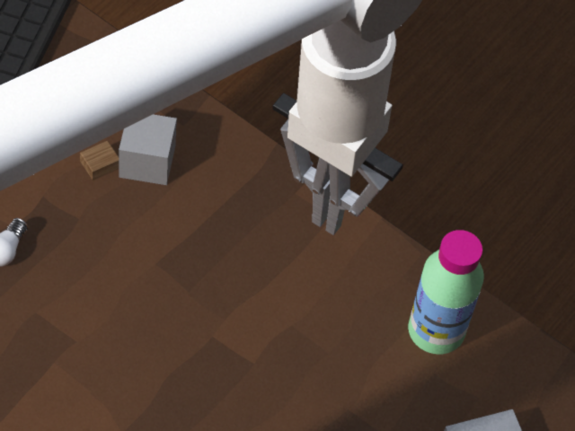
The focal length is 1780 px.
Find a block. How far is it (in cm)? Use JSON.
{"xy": [100, 160], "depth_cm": 142.6}
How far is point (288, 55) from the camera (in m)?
2.519
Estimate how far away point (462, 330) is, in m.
1.349
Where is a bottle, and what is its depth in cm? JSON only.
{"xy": [447, 294], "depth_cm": 129.7}
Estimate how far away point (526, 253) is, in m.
2.369
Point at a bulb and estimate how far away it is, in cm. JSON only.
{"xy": [11, 241], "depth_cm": 137.2}
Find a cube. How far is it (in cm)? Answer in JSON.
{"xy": [147, 150], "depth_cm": 140.4}
